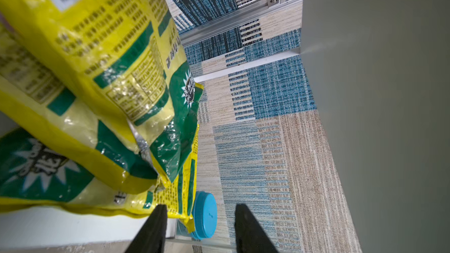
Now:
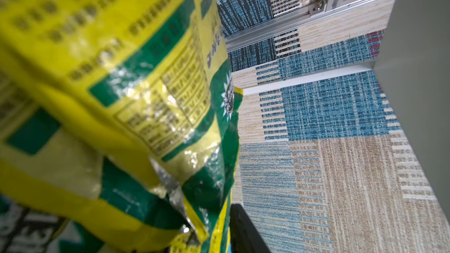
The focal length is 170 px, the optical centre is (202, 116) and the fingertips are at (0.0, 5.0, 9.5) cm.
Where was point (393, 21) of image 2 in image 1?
[303, 17]
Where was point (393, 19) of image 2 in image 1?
[303, 15]
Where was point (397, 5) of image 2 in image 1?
[304, 5]
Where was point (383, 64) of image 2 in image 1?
[302, 48]
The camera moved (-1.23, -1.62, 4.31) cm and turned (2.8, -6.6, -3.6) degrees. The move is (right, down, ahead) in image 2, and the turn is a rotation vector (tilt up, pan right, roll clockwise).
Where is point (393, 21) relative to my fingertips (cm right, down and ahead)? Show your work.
Same point in image 1: (303, 17)
Lens distortion: small
Corrected for the turn = (303, 17) rotated by (-2.8, 6.6, 3.6) degrees = (335, 28)
Disparity in x = 335 - 393 = -58 px
Pixels from centre = 335 - 202 = 133 px
Depth = (focal length * move right - pixels from centre * move ahead) / disparity = (170 * (-1.23) - 133 * 4.31) / (-58) = (-209.1 - 573.23) / (-58) = -782.33 / (-58) = 13.5 cm
Right of the camera ~ 15.2 cm
Down from the camera ~ -7.0 cm
Offset = (right, down, depth) - fingertips = (15.2, -7.0, 13.5) - (0.0, 5.0, 9.5) = (15.2, -12.0, 4.0) cm
Between the fingers? no
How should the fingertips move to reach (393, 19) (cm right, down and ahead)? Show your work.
Same point in image 1: (303, 15)
Lens distortion: small
Corrected for the turn = (303, 15) rotated by (-2.8, 6.6, 3.6) degrees = (335, 26)
Disparity in x = 335 - 393 = -58 px
Pixels from centre = 335 - 202 = 133 px
Depth = (focal length * move right - pixels from centre * move ahead) / disparity = (170 * (-1.23) - 133 * 4.31) / (-58) = (-209.1 - 573.23) / (-58) = -782.33 / (-58) = 13.5 cm
Right of the camera ~ 15.3 cm
Down from the camera ~ -7.2 cm
Offset = (right, down, depth) - fingertips = (15.3, -7.2, 13.5) - (0.0, 5.0, 9.5) = (15.3, -12.2, 4.0) cm
Between the fingers? no
